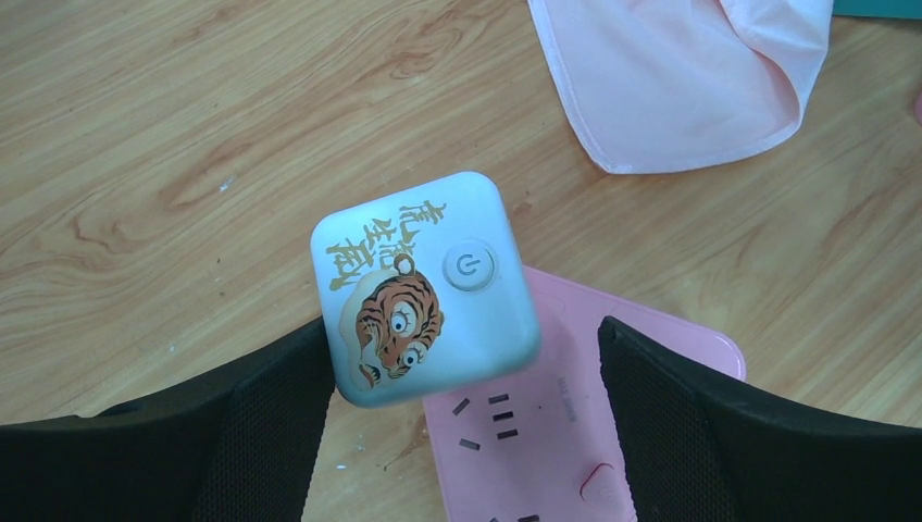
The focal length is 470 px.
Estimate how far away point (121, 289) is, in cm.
21.2
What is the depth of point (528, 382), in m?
0.170
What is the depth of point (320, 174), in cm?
22.9
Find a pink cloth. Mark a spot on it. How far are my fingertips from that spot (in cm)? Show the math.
Where the fingertips would meet: at (467, 324), depth ≈ 14.9 cm
Pink cloth: at (683, 75), depth ≈ 24.4 cm
Ahead = object depth − fingertip depth = 24.4 − 14.9 = 9.5 cm
Right of the fingertips ≈ 11.3 cm
Down from the fingertips ≈ -11.8 cm
Straight-line distance = √(ahead² + right² + down²) = √(9.5² + 11.3² + (-11.8)²) = 18.9 cm
